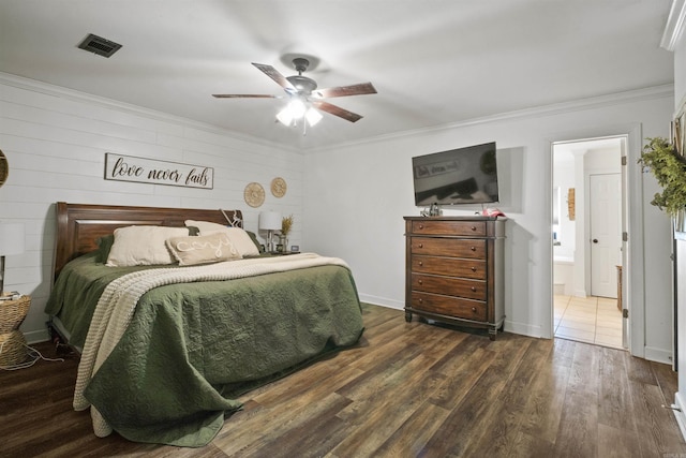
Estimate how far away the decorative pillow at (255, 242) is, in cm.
432.8
